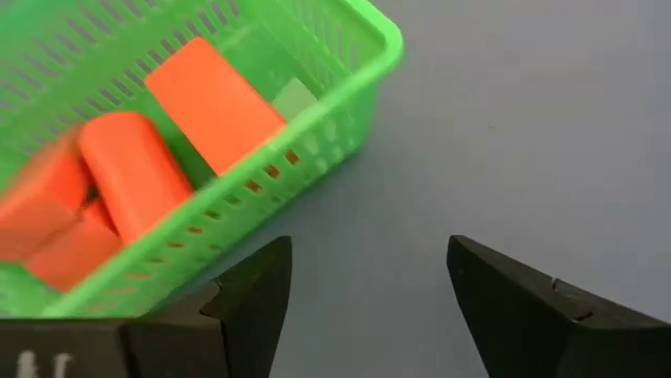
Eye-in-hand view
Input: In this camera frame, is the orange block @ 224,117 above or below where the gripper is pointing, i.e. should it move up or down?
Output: Up
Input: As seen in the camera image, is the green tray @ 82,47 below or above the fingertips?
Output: Above
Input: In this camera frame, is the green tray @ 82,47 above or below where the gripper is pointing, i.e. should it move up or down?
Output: Up
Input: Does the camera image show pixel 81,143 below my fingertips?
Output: No
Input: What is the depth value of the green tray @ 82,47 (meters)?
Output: 0.138 m
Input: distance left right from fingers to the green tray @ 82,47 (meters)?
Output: Left: 0.116 m
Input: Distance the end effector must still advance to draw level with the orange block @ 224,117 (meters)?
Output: 0.026 m
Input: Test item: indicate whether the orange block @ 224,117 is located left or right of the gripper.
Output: Left
